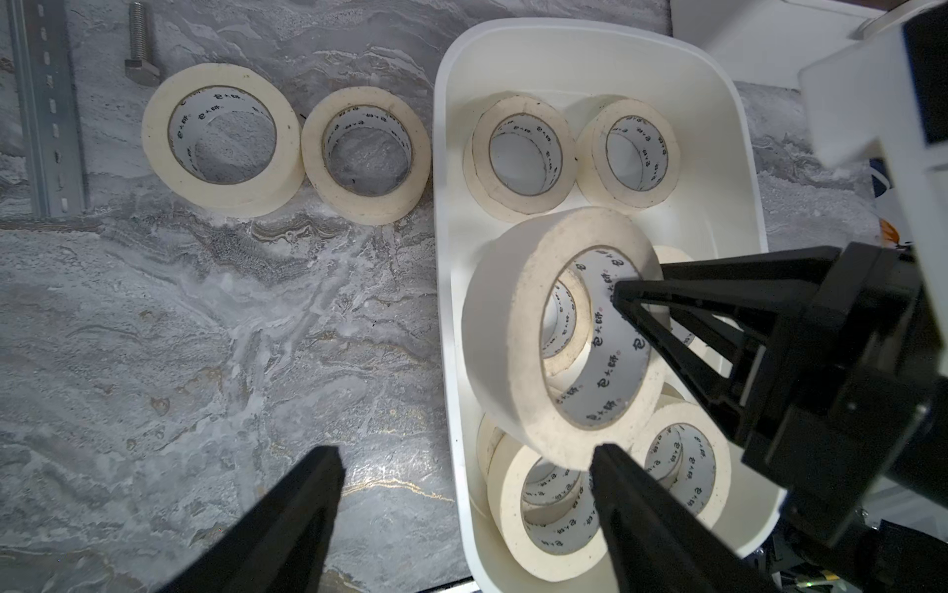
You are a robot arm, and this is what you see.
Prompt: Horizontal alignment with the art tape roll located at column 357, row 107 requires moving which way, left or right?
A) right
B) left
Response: B

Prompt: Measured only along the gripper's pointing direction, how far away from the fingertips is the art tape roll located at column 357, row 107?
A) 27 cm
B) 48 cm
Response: A

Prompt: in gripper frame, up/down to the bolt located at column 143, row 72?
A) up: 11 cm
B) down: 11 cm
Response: A

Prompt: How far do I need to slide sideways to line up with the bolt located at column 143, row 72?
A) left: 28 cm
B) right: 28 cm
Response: A

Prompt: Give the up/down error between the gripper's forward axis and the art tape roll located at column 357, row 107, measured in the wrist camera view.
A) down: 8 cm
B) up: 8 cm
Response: B

